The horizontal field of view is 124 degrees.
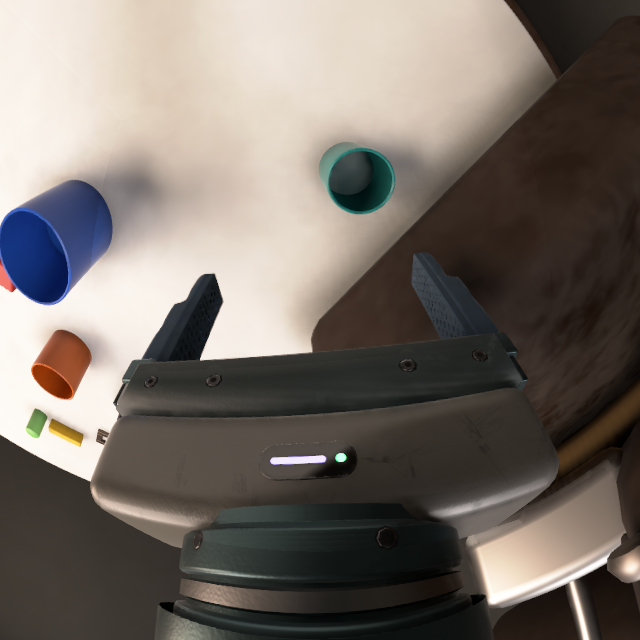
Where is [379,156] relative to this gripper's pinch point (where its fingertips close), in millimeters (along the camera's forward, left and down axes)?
(12, -43, -85)

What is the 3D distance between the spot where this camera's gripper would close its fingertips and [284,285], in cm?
12.9

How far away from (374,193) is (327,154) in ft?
0.155

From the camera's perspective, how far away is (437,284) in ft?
0.412

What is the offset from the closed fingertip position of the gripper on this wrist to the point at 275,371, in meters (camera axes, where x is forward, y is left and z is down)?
(-0.088, 0.008, 0.037)

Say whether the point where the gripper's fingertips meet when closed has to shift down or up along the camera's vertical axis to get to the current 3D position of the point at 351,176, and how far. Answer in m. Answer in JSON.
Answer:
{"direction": "up", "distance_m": 0.095}

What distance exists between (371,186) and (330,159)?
52 mm

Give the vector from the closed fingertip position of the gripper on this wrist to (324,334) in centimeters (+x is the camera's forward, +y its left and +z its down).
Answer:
(9.5, -0.7, 3.7)

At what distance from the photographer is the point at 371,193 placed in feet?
0.706

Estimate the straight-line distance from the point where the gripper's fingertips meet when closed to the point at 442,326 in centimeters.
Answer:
7.5

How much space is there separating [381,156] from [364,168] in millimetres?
51

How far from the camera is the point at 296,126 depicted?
0.195 m

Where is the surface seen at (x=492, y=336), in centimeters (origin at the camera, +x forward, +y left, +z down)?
(7.6, -5.0, 0.5)

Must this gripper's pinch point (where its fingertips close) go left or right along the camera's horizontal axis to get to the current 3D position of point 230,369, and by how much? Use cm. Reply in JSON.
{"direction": "left", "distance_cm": 2.1}

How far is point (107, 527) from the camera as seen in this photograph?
1.363 metres

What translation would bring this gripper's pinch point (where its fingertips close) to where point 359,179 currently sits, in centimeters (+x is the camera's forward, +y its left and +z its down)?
(6.3, -3.6, -9.3)

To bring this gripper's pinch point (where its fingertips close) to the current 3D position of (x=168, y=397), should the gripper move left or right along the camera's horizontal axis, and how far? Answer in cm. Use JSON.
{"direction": "left", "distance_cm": 3.7}

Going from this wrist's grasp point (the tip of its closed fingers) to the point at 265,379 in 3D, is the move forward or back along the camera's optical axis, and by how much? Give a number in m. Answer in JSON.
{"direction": "back", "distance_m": 0.090}

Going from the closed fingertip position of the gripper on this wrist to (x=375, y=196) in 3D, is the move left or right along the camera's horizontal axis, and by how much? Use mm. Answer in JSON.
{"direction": "right", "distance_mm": 45}

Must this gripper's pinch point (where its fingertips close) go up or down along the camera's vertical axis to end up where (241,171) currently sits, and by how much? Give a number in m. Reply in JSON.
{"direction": "up", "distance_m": 0.096}
